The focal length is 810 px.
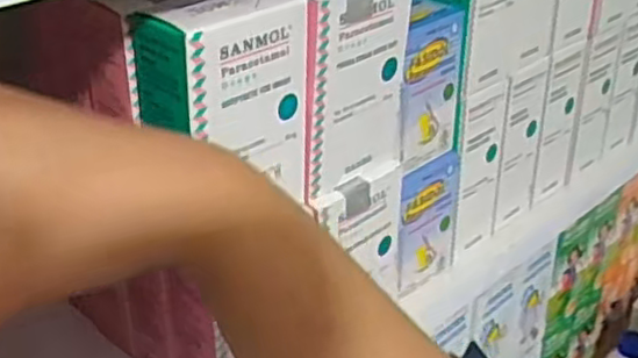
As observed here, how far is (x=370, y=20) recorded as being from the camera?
1.197 ft

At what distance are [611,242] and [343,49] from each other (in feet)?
1.467

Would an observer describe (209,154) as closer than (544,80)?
Yes

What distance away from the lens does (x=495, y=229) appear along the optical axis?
0.544 metres

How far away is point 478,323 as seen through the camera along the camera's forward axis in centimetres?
56.5

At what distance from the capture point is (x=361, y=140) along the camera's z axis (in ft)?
1.315

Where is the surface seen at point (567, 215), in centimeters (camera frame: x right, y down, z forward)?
(18.6, 2.7, 61.8)

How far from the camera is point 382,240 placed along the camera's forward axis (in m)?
0.435

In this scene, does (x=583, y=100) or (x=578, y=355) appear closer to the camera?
(x=583, y=100)

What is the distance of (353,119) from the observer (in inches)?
15.21

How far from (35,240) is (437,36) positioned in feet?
0.866

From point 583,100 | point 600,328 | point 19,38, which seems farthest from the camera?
point 600,328

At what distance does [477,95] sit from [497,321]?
19.3 cm

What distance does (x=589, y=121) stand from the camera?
59.5 centimetres

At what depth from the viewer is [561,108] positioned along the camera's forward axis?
0.560m

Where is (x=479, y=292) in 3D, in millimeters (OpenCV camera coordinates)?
(108, 76, 553)

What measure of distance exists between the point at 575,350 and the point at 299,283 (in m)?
0.559

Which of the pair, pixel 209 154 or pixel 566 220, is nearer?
pixel 209 154

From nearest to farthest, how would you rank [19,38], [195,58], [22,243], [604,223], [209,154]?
[22,243] < [209,154] < [195,58] < [19,38] < [604,223]

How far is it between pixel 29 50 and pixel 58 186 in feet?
0.771

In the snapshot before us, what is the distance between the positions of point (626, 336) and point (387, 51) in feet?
1.559

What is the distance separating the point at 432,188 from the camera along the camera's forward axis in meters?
0.462

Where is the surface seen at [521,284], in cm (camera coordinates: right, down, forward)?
(14.6, 7.6, 59.7)
